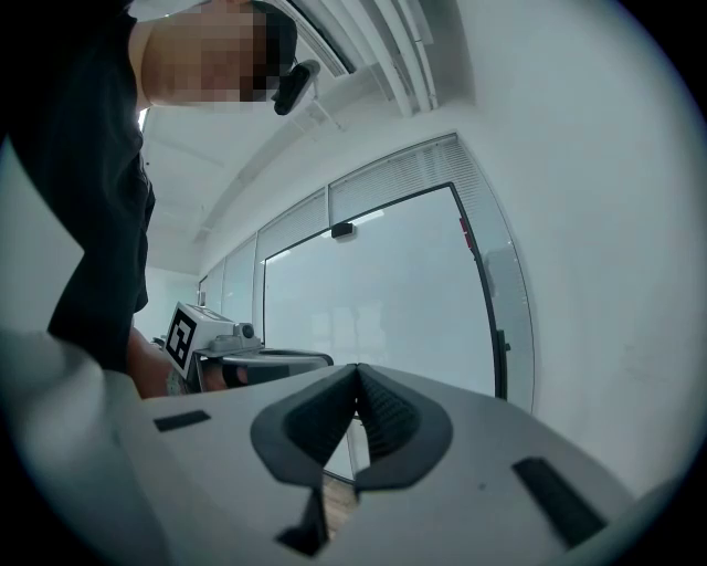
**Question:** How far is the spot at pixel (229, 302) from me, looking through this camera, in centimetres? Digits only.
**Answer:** 217

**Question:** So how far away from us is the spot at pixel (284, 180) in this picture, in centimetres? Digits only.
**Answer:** 179

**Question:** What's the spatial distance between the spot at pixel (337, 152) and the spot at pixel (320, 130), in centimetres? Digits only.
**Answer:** 64

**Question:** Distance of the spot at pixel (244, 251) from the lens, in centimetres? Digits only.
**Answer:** 210

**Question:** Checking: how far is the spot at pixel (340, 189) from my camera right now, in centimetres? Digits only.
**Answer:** 134

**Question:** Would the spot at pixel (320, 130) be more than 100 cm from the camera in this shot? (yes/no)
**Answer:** Yes

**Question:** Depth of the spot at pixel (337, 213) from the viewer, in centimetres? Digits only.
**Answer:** 131

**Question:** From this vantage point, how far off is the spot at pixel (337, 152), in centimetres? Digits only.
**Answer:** 140

